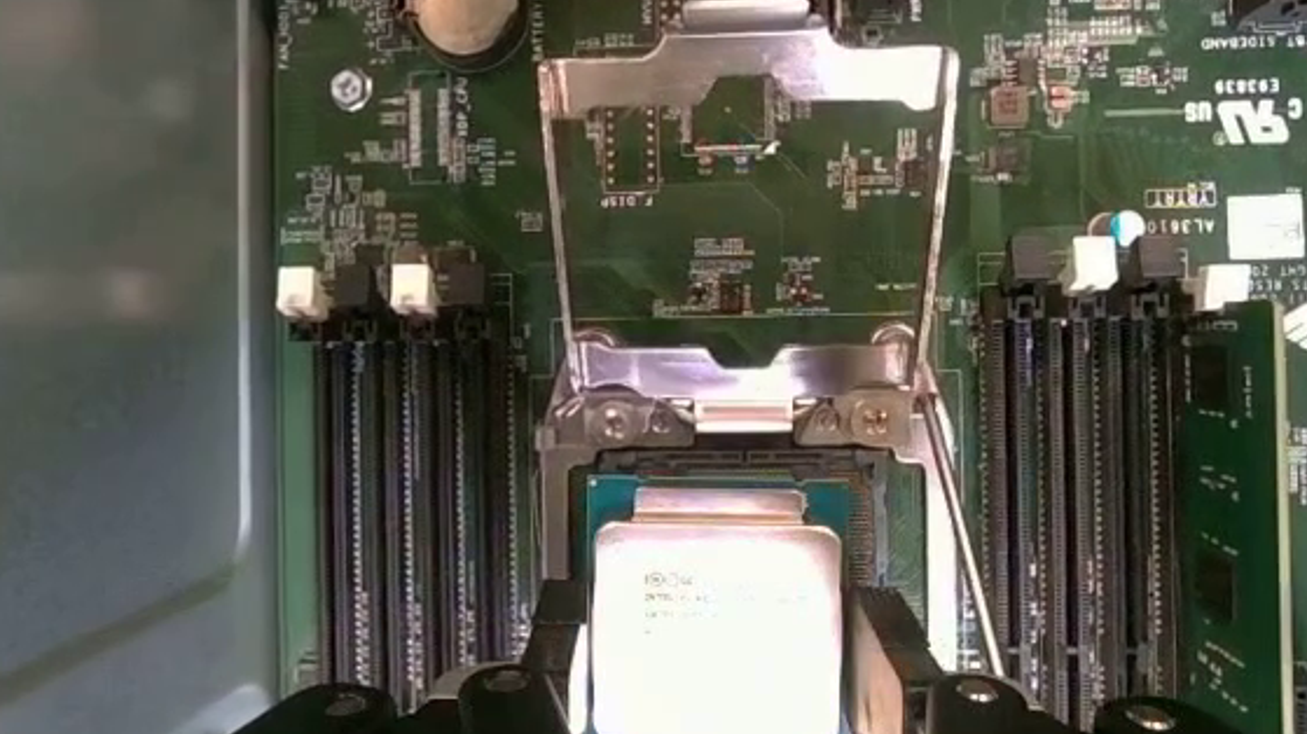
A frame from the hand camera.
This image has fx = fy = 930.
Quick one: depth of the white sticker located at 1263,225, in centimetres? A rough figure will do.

16

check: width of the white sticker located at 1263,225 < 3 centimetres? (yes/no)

Yes.

